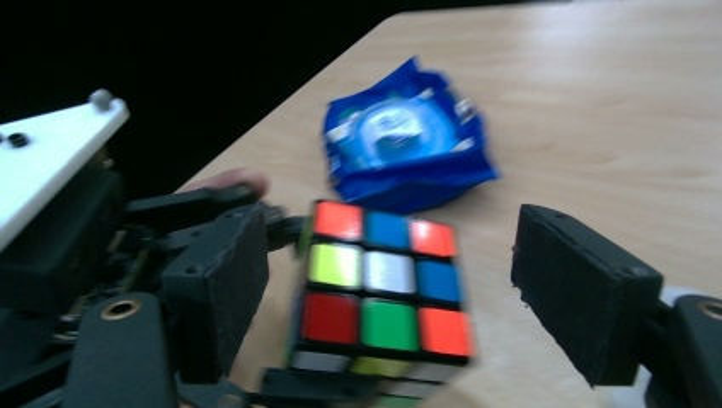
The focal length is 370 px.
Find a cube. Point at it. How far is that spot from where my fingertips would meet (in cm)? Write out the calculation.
Where the fingertips would meet: at (389, 225), depth ≈ 11.2 cm
Cube: at (383, 288), depth ≈ 12.4 cm
Ahead = object depth - fingertip depth = 12.4 - 11.2 = 1.2 cm
Right of the fingertips ≈ -0.1 cm
Down from the fingertips ≈ 2.2 cm
Total distance = sqrt(ahead^2 + right^2 + down^2) = sqrt(1.2^2 + (-0.1)^2 + 2.2^2) = 2.5 cm
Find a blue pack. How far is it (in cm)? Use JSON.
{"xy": [406, 145], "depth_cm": 31.5}
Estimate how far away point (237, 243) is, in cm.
7.7
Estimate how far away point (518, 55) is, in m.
0.40
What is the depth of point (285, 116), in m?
0.51
